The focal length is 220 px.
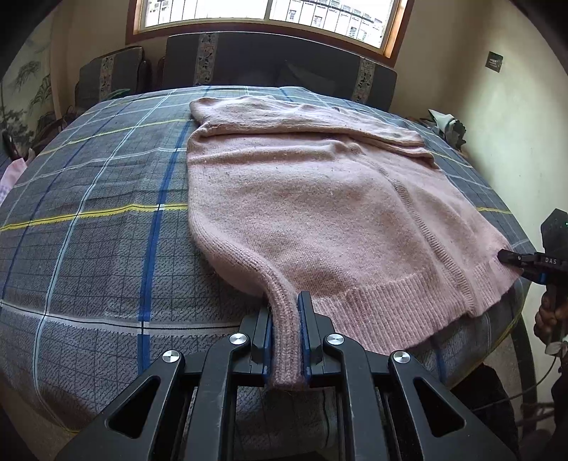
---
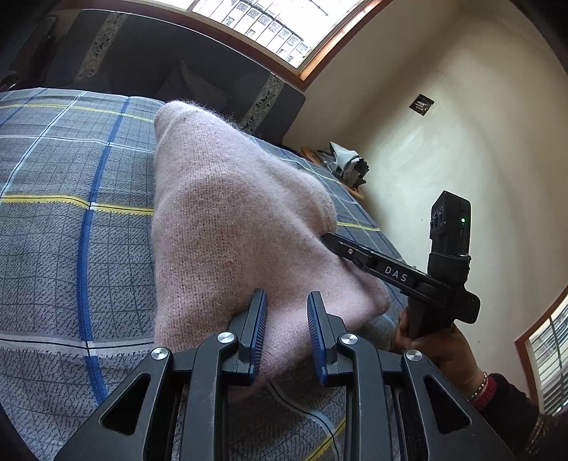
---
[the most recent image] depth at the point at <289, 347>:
10.9 centimetres
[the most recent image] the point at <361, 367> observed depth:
6.2 centimetres
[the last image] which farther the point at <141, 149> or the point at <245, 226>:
the point at <141, 149>
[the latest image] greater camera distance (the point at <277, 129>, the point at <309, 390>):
the point at <277, 129>
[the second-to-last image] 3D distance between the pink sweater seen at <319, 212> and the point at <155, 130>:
29.1 centimetres
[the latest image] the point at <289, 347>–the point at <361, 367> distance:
5.4 centimetres
